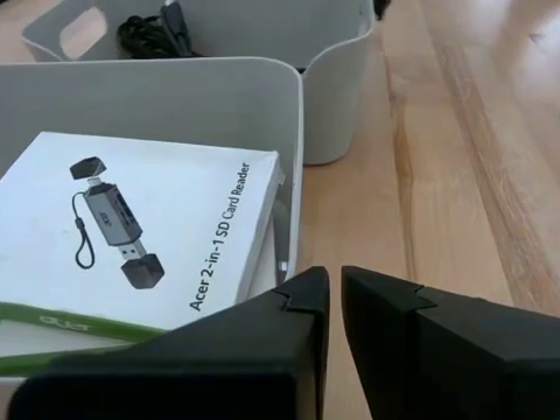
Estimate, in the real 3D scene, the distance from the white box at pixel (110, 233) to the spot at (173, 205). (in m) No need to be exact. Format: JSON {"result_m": 0.03}
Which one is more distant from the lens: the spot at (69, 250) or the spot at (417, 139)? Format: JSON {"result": "spot at (417, 139)"}
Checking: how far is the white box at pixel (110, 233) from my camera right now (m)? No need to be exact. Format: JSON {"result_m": 0.15}
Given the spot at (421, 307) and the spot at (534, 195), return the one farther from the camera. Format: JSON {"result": "spot at (534, 195)"}
